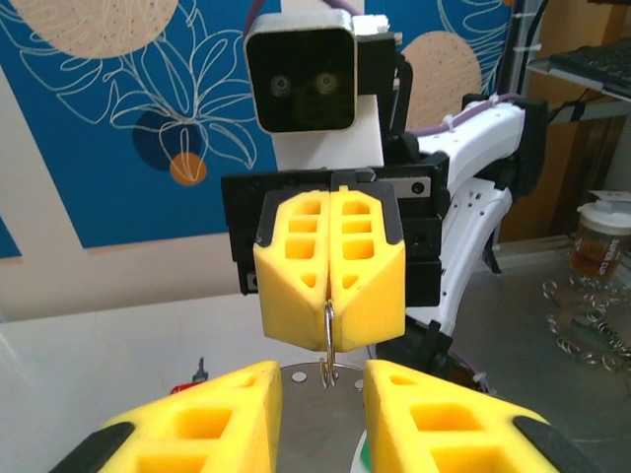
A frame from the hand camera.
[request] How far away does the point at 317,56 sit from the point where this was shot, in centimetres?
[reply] 14.5
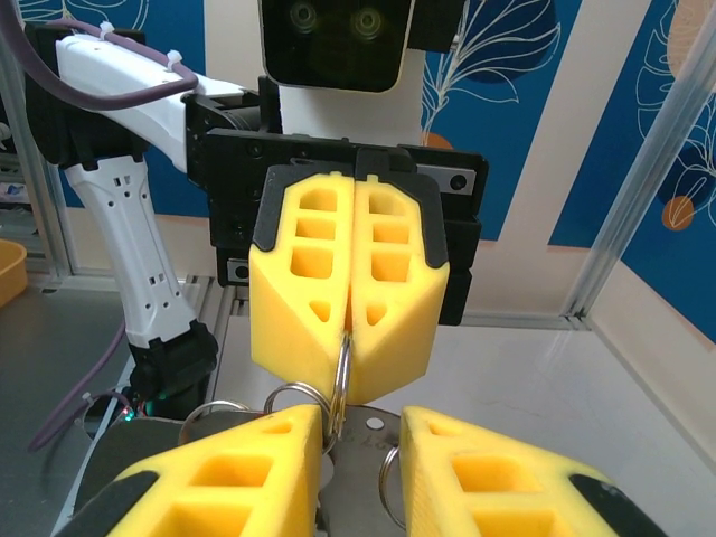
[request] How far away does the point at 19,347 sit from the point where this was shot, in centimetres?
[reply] 61.9
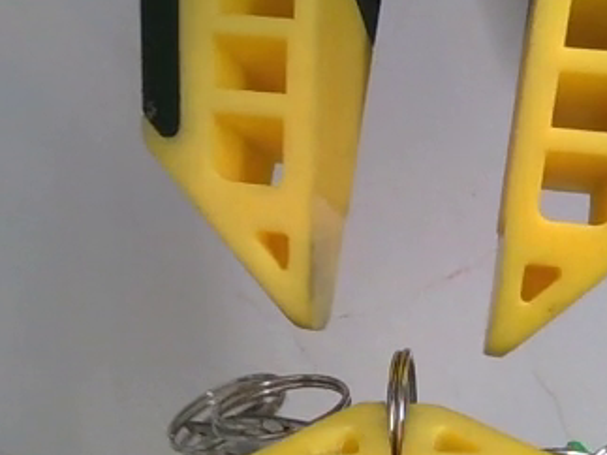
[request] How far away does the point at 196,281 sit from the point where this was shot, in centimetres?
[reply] 52.2
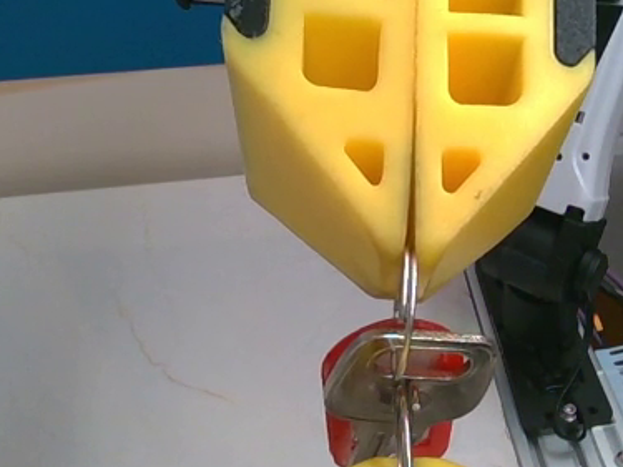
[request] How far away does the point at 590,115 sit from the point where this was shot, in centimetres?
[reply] 41.3
